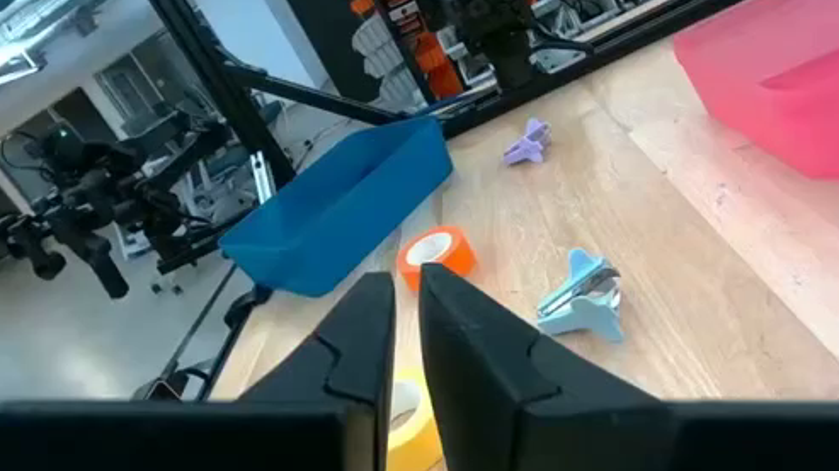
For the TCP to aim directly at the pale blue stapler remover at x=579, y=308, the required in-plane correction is 10.9 cm to the right and 10.1 cm down.
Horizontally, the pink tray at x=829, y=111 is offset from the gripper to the right.
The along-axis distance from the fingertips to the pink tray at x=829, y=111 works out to 17.3 cm.
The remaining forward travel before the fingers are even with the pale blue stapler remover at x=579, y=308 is 14.9 cm.
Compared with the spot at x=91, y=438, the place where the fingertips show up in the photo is higher.
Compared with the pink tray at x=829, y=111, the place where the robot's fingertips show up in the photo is lower.
